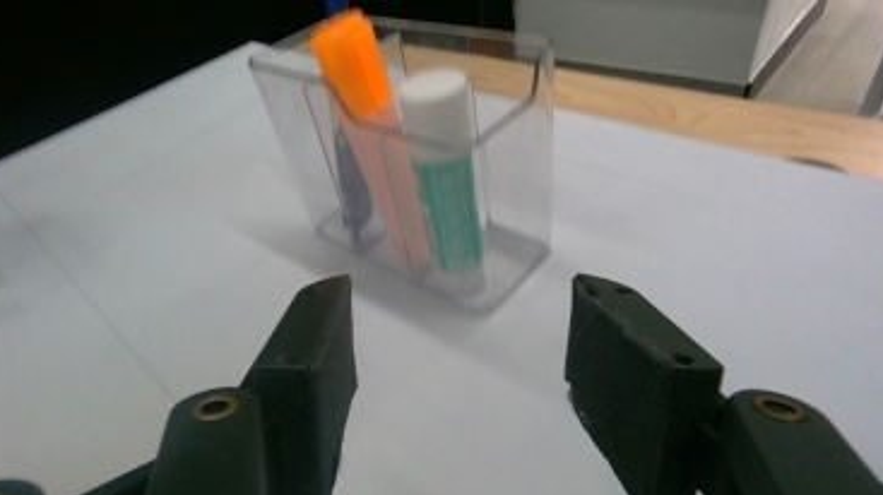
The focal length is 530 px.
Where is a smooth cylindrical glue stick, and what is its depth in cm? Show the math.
Location: (436, 90)
Edges: (431, 71), (460, 273)
Span in pixels = sqrt((460 - 431)^2 + (273 - 71)^2) = 204 px
True span ≈ 8.2 cm
Distance from the camera = focal length * true span / span in pixels = 530 * 8.2 / 204 = 21.3 cm
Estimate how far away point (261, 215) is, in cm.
32.9
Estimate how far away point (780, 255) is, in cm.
23.0
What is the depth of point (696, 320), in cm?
21.3
